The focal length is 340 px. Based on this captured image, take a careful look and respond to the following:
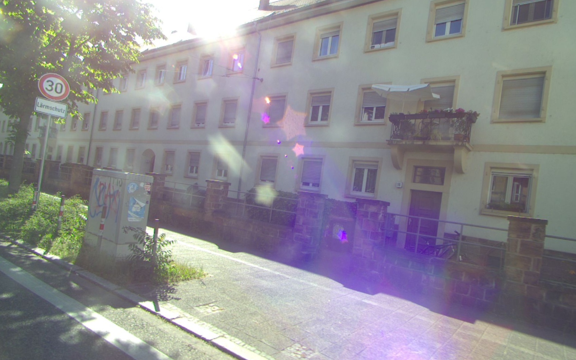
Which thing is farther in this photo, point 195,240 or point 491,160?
point 491,160

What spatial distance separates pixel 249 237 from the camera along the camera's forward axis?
30.7ft

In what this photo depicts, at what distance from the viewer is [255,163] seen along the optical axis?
18.2 meters

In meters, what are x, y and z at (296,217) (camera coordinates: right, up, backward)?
(0.23, -0.91, -8.66)

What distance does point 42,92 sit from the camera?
830 cm

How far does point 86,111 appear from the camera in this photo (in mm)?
33005

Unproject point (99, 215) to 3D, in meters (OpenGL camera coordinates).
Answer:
(-3.59, -0.65, -6.75)

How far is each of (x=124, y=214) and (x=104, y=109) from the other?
28.2 metres

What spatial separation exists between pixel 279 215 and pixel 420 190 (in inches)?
238

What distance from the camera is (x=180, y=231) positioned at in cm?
1044

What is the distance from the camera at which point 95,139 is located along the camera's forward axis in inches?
1227

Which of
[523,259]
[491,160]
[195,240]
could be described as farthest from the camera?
[491,160]

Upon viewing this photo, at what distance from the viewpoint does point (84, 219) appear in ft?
22.8

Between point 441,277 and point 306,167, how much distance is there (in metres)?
10.6

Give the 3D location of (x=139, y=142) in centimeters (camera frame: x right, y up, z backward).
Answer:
(-1093, 262, -2623)

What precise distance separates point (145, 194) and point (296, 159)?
10.6 metres

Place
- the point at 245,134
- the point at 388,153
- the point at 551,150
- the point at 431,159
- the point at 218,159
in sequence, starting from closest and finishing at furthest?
the point at 551,150 < the point at 431,159 < the point at 388,153 < the point at 245,134 < the point at 218,159

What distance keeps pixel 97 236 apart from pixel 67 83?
160 inches

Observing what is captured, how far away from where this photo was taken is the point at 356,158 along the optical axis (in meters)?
14.4

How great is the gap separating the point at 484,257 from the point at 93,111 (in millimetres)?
33056

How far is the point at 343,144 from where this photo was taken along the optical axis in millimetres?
14939

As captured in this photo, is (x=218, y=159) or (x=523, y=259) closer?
(x=523, y=259)

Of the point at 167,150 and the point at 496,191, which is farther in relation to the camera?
the point at 167,150
